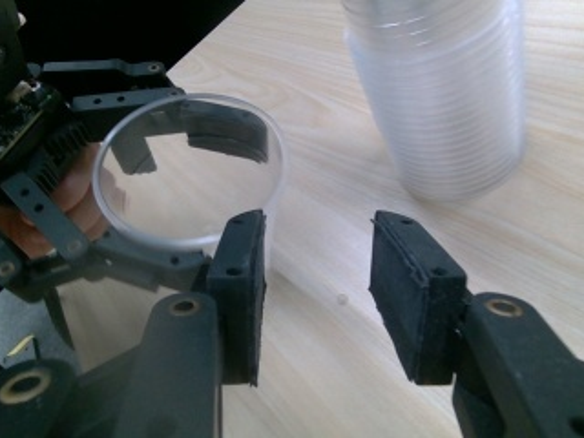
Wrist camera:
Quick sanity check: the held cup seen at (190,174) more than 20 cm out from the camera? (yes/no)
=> yes
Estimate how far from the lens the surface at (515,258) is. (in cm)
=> Measured from the camera, the surface at (515,258) is 18.3 cm away.
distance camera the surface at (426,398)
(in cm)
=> From where the picture was taken, the surface at (426,398) is about 16.7 cm away.
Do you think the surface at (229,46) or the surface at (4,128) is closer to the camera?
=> Of the surface at (229,46) and the surface at (4,128), the shallower in depth is the surface at (4,128).
